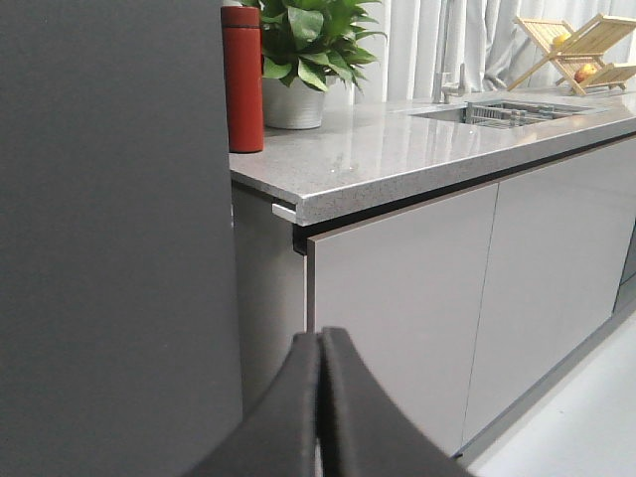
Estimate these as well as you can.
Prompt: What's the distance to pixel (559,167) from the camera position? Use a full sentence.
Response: Pixel (559,167) appears at a camera distance of 121.1 cm.

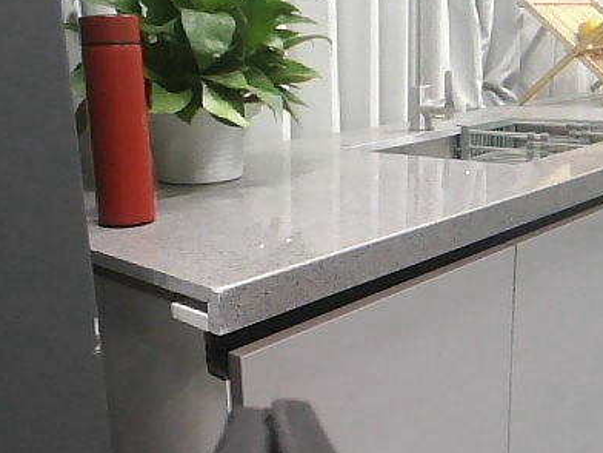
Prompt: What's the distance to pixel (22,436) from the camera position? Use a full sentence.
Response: Pixel (22,436) appears at a camera distance of 50.4 cm.

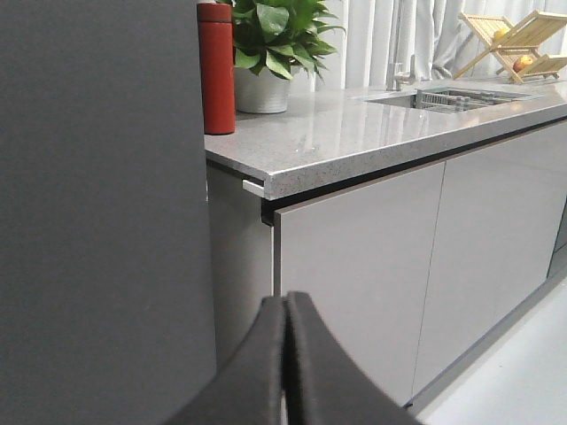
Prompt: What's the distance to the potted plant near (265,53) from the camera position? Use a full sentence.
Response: The potted plant near (265,53) appears at a camera distance of 103.5 cm.

